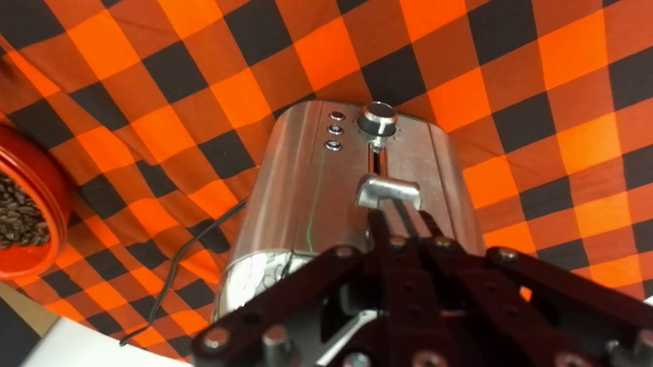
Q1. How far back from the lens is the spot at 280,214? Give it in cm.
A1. approx. 18.5 cm

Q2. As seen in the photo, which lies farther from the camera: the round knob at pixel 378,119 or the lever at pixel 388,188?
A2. the round knob

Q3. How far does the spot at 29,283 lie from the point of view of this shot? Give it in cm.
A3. approx. 47.5 cm

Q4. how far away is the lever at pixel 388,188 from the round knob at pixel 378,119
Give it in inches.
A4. approx. 3.3 in

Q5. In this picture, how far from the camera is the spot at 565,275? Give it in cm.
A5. approx. 11.0 cm

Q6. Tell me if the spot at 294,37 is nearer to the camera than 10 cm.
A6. no

